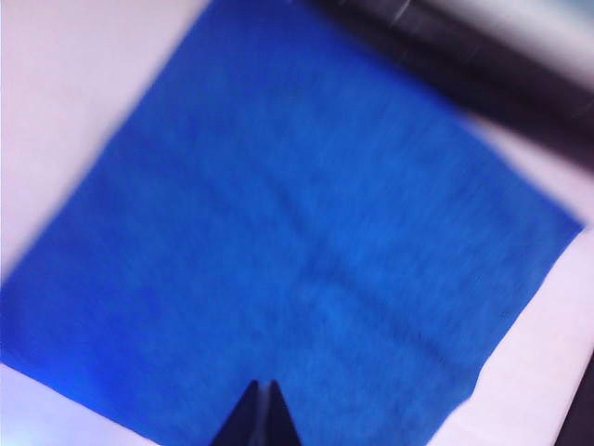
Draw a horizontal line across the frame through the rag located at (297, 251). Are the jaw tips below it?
Yes.
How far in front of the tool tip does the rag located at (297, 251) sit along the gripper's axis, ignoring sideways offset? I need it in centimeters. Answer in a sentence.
The approach-axis offset between the TCP and the rag located at (297, 251) is 16.6 cm.
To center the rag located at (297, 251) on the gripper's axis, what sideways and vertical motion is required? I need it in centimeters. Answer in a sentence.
Move the gripper 0.2 cm to the right and 8.1 cm down.
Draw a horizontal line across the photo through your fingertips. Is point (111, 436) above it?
No.
